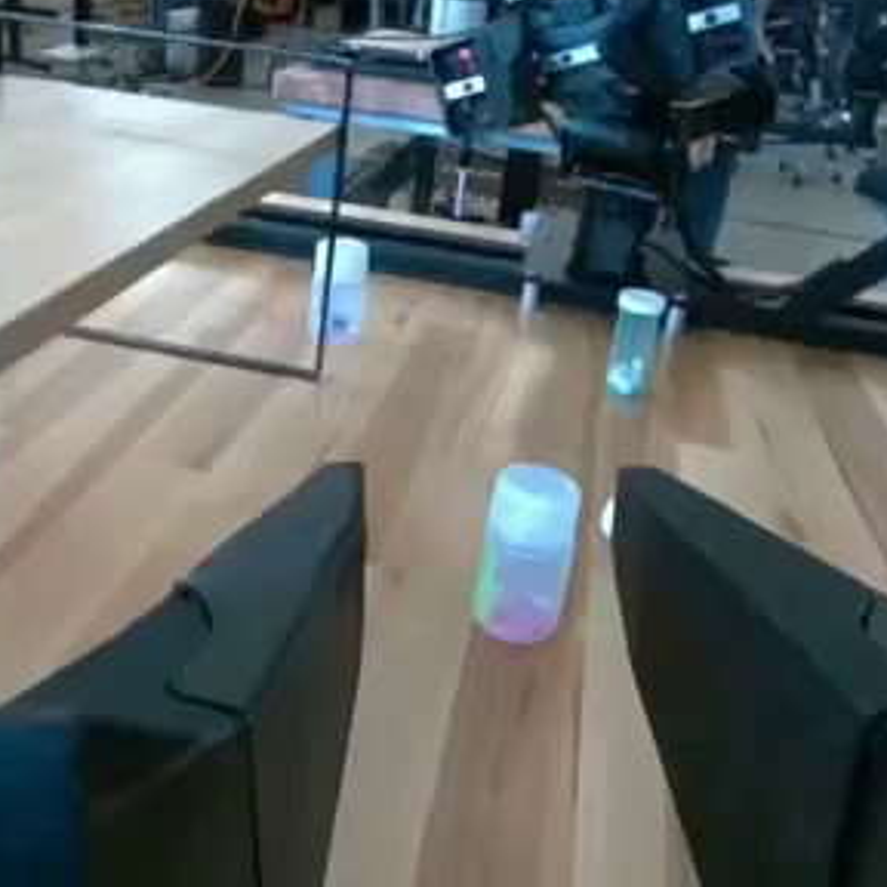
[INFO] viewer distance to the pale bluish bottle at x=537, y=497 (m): 0.36
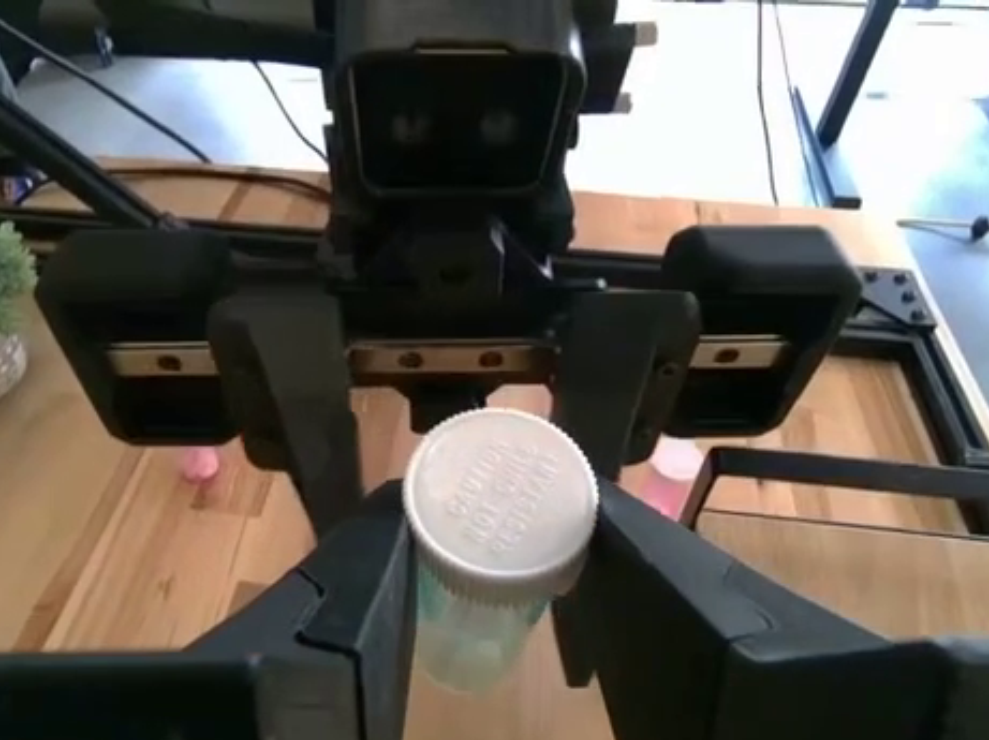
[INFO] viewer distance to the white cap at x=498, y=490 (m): 0.09
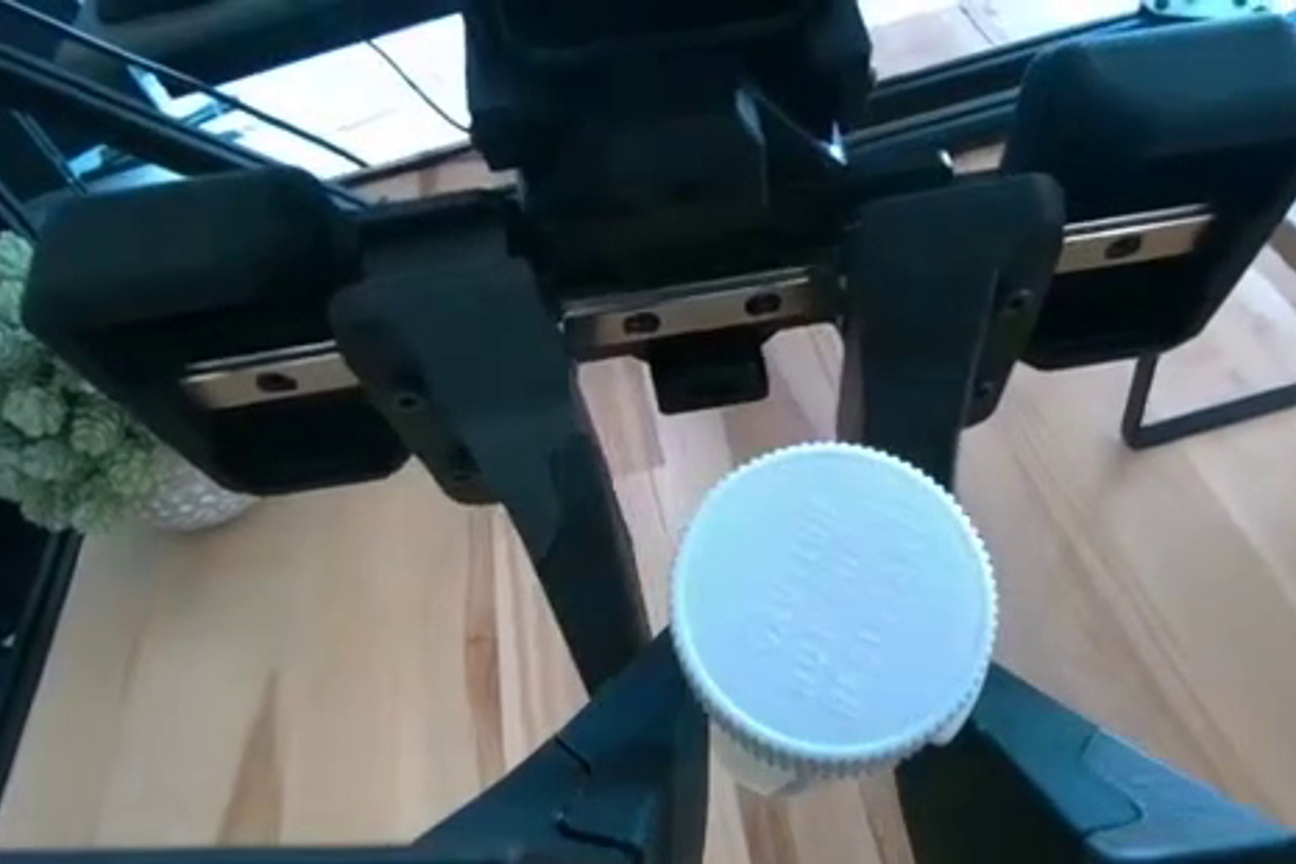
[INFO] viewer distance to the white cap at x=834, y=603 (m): 0.07
